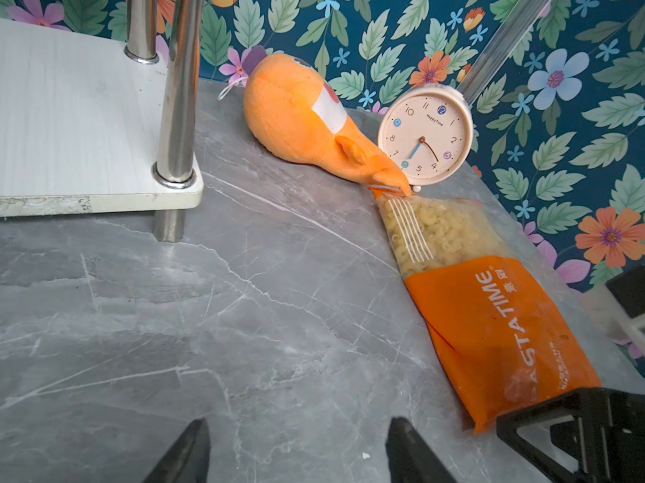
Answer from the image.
Input: Suppose two copies of the orange PASTATIME bag located at <513, 359> slid sideways at the same speed in opposite directions. Which way, right or left, is the one that exits the photo first going?
[a] right
[b] left
Output: [a] right
Input: To group a napkin with the orange PASTATIME bag located at <513, 359>, which side of the photo, left or right, should it be placed on?
[a] right
[b] left
Output: [a] right
